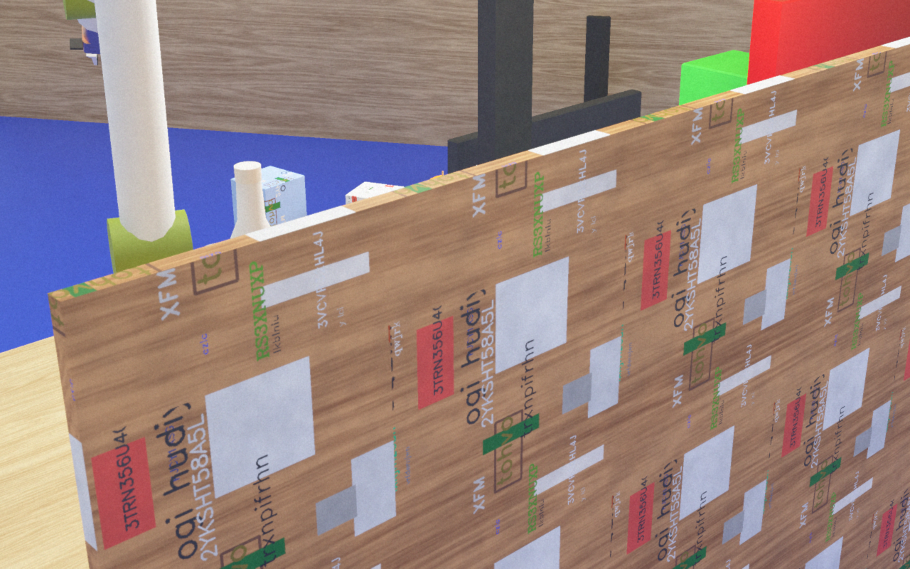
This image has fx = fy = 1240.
Can you estimate how far pixel column 197, row 156 is from pixel column 411, row 535?
A) 18 feet B) 12 feet
Answer: B
How far back from the lens is pixel column 734, row 205?
A) 2 feet B) 1 foot C) 5 feet
Answer: C
Tell me how much more distant pixel column 197, row 156 is than pixel column 138, row 156.
A) 3 feet B) 6 feet C) 18 feet D) 10 feet
Answer: D
How far off is pixel column 411, row 535 from whoever took this picture?
A) 4 feet B) 36 feet C) 17 feet D) 8 feet
Answer: A
please estimate depth for pixel column 287, row 220
A) 9 feet B) 6 feet
Answer: B
What depth does the camera see pixel column 739, row 411 at?
A) 3 feet B) 5 feet C) 10 feet
Answer: B
